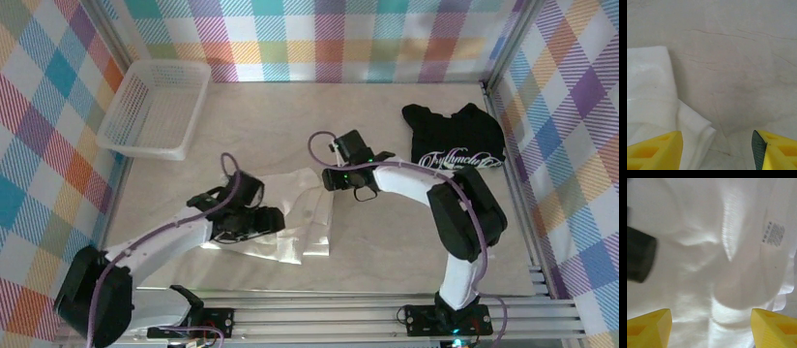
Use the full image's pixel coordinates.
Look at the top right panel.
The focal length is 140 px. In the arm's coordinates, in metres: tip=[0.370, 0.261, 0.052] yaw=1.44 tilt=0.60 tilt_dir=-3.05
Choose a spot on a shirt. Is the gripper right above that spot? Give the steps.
Shirt: pixel (642, 92)
Going straight down, the gripper lands at: (723, 127)
Error right in the picture ≈ -0.072 m
Error up in the picture ≈ 0.034 m
Picture right, in the arm's axes = (cos(yaw), sin(yaw)) = (cos(1.44), sin(1.44)) = (0.130, 0.991)
Picture up, in the arm's axes = (-sin(yaw), cos(yaw)) = (-0.991, 0.130)
Move = error right × picture right + error up × picture up = -0.072 × (0.130, 0.991) + 0.034 × (-0.991, 0.130) = (-0.043, -0.067) m
Target = tip + move = (0.370, 0.261) + (-0.043, -0.067) = (0.327, 0.194) m
Distance to move = √((-0.043)² + (-0.067)²) = 0.080 m
Lined up (within 0.02 m)? 0.080 ≥ 0.02, so no
